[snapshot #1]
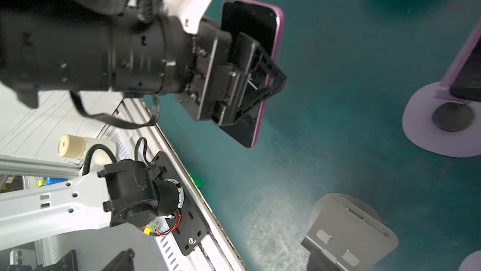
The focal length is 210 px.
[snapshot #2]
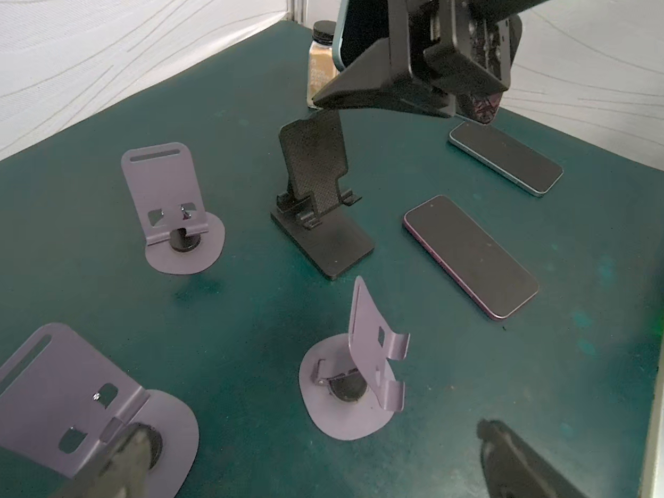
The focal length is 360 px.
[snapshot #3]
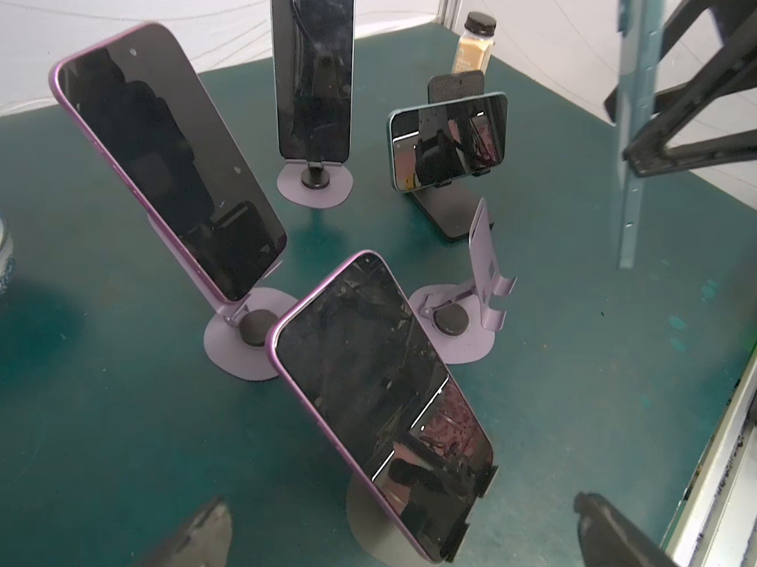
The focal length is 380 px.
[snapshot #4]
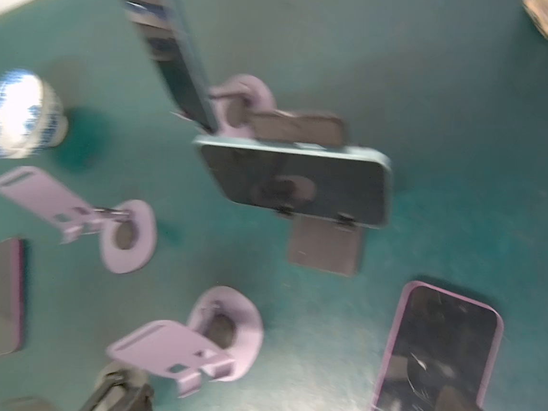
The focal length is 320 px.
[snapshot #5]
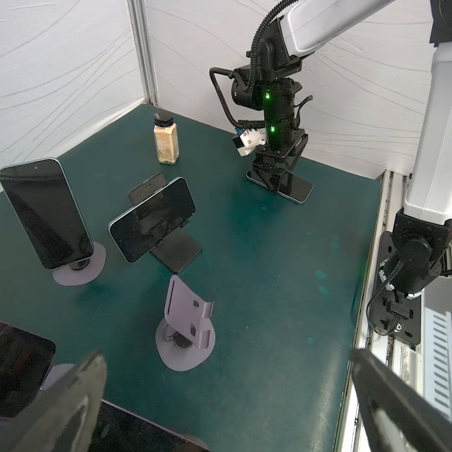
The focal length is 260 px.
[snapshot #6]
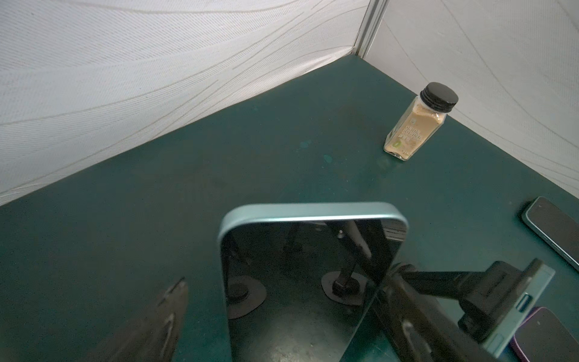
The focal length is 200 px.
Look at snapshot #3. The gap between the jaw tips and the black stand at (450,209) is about 0.382 m.
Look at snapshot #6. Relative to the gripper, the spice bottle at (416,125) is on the right.
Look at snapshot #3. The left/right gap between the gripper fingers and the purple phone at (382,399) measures 0.008 m to the left.
